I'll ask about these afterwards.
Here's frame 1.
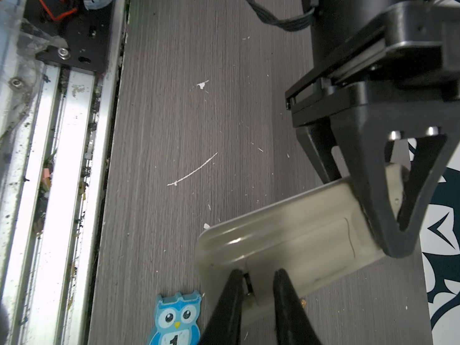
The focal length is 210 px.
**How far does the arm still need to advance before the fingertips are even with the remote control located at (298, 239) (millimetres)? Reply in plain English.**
Around 13 mm to go.

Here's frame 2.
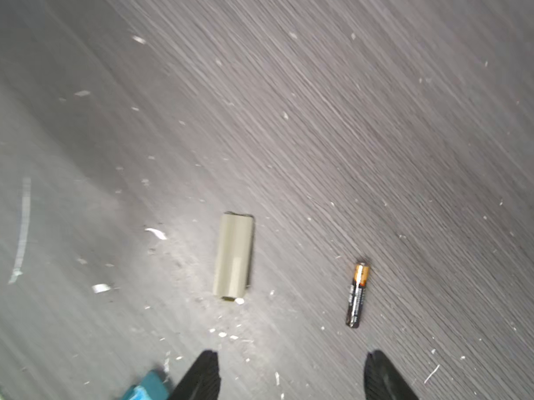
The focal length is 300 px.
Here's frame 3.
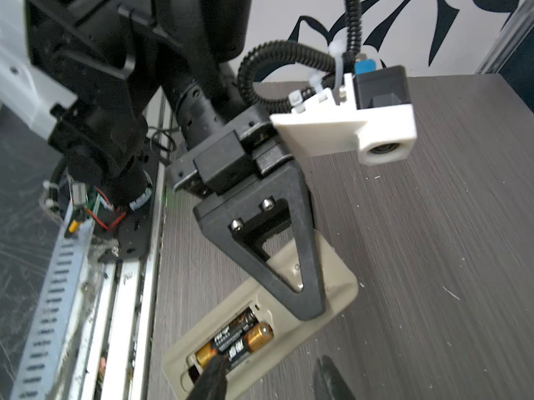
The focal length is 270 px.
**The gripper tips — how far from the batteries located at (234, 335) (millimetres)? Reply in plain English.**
That's about 73 mm.

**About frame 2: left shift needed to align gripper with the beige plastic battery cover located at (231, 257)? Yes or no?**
Yes.

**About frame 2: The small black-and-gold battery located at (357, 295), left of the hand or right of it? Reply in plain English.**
Right, as far as I can tell.

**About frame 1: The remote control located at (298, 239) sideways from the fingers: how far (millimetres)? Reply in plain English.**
20 mm to the right or so.

